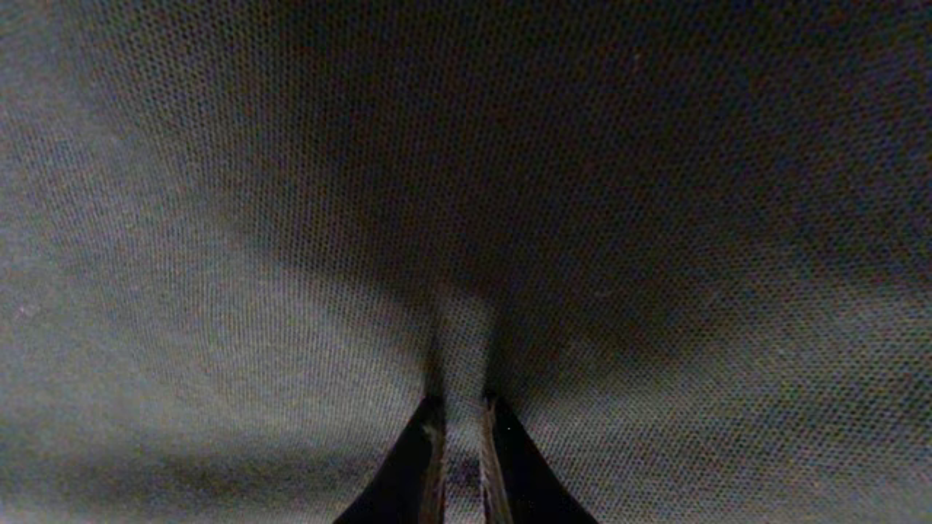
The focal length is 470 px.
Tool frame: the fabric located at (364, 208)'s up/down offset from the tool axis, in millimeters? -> 47 mm up.
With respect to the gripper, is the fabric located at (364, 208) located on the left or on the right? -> Left.
